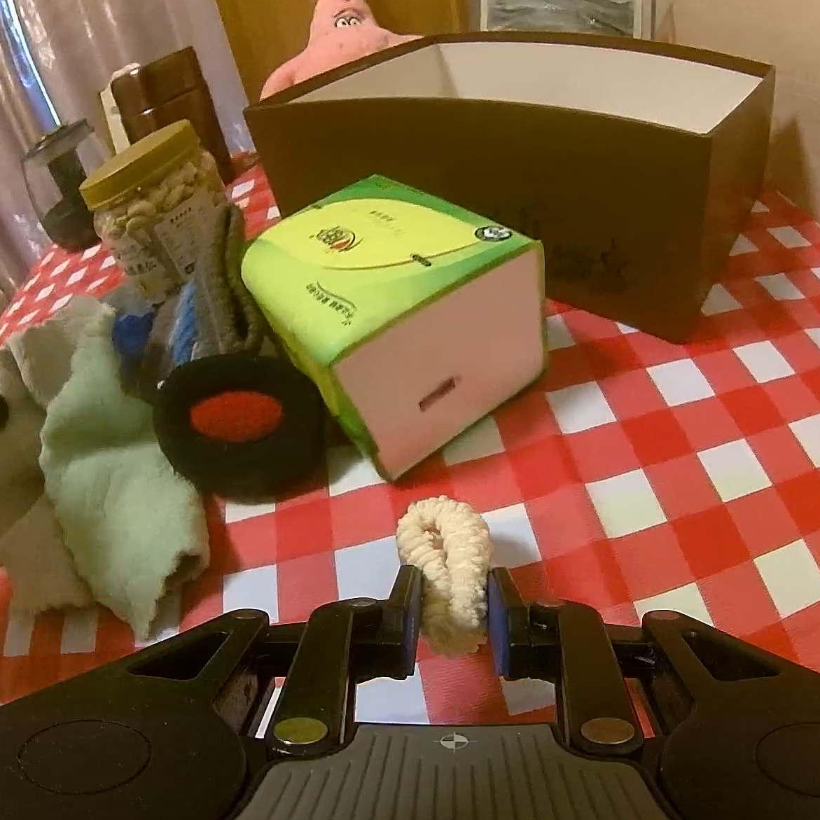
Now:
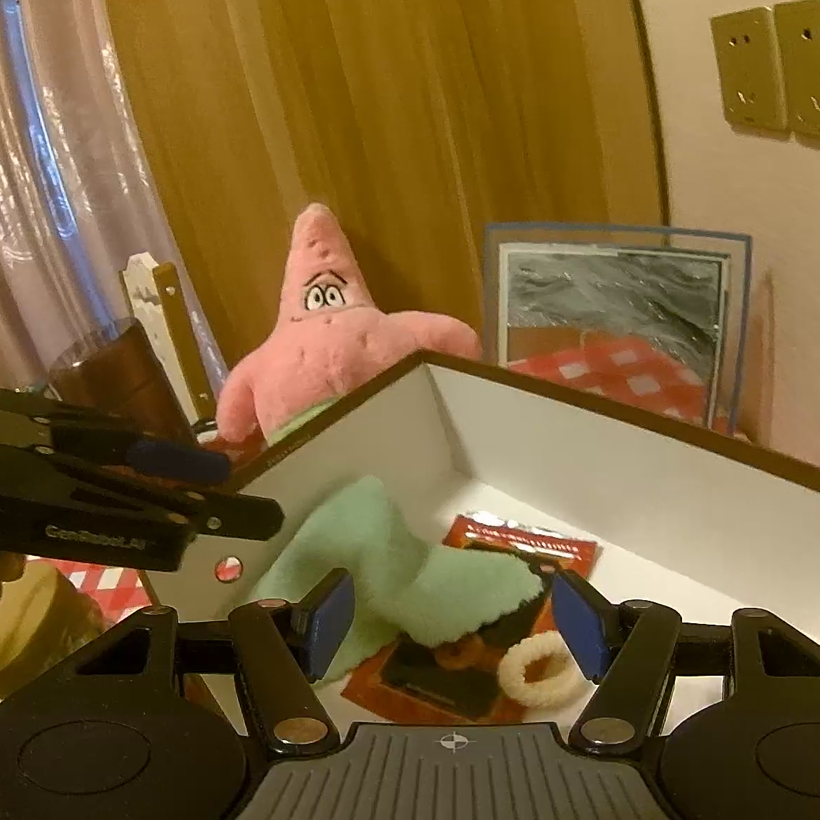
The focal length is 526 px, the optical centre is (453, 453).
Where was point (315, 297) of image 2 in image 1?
[342, 23]
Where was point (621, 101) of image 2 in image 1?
out of view
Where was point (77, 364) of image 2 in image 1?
[136, 73]
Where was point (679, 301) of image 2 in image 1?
[609, 16]
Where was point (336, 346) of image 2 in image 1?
[368, 39]
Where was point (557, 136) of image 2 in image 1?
out of view
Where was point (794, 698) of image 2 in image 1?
on the gripper
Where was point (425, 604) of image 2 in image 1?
hidden
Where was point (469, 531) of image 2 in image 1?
hidden
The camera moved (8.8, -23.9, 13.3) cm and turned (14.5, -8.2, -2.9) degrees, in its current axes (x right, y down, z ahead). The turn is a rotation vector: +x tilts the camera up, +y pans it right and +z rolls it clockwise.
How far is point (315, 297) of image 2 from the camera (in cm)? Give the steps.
Match in image 1: (342, 23)
Lens distortion: too large to triangulate
Depth by eye ~ 44.1 cm
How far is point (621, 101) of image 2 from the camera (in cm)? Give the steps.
Match in image 1: out of view, so can't triangulate
Depth by eye ~ 40.2 cm
